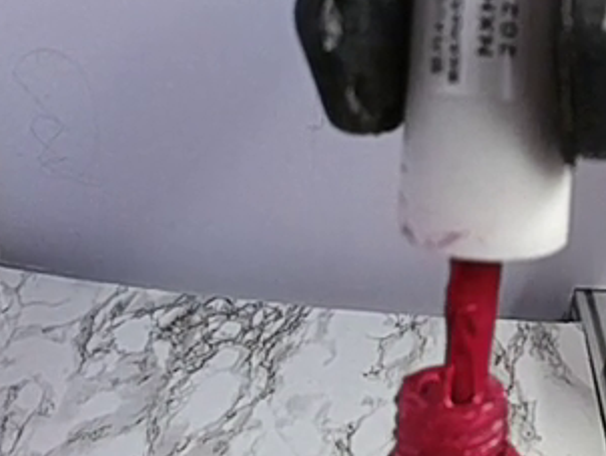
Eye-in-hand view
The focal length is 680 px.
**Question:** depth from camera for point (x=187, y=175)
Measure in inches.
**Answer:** Close to 28.1 inches.

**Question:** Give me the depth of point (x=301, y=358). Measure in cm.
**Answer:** The depth is 62.5 centimetres.

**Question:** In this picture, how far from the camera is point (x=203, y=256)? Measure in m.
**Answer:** Point (x=203, y=256) sits about 0.759 metres away.

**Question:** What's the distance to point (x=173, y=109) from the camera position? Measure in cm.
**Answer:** Close to 68.0 centimetres.

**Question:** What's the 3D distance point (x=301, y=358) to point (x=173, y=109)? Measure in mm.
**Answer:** They're about 277 millimetres apart.

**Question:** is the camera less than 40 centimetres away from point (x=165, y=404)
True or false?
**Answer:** False

